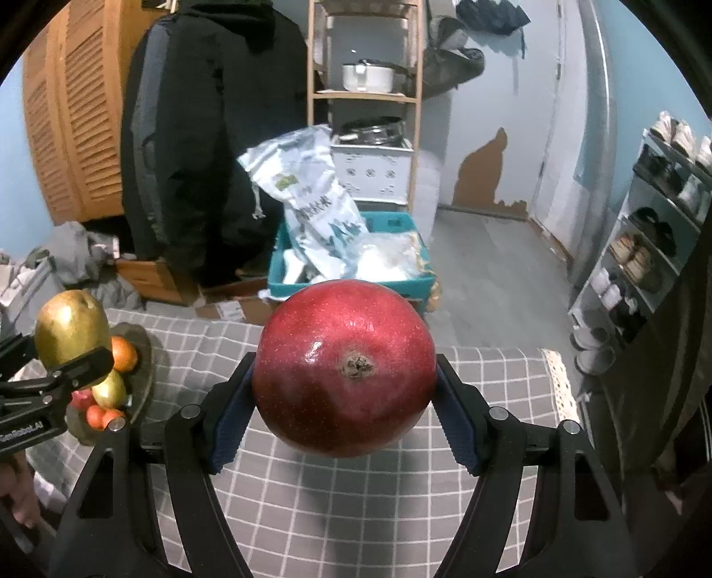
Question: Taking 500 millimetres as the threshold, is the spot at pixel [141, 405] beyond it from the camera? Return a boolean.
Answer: False

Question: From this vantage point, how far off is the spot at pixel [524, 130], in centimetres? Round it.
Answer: The spot at pixel [524, 130] sits about 116 centimetres away.

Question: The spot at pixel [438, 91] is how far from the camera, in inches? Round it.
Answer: I'd say 25 inches.

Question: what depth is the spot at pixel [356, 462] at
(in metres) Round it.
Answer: Around 0.30 metres.

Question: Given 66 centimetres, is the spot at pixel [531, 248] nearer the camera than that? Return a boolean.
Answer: False

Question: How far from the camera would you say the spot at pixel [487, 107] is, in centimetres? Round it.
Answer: The spot at pixel [487, 107] sits about 113 centimetres away.

